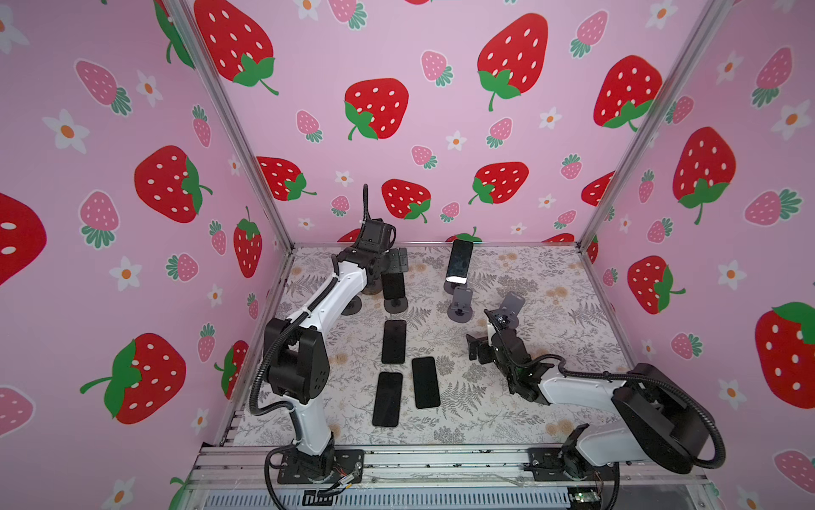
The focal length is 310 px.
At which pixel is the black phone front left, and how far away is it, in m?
(394, 334), 0.966 m
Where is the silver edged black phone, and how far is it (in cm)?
(424, 378), 88.2 cm
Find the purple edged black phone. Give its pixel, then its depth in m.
(389, 398), 0.863 m
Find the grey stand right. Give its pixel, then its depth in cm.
(513, 303), 95.1 cm
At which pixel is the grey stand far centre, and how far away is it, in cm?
(451, 286), 110.6 cm
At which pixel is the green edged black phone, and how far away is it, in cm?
(458, 269), 103.7 cm
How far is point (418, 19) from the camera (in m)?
0.728
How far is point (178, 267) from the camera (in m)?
0.705
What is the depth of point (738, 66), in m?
0.663
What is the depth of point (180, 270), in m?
0.720
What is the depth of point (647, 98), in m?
0.856
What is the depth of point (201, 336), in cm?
78.2
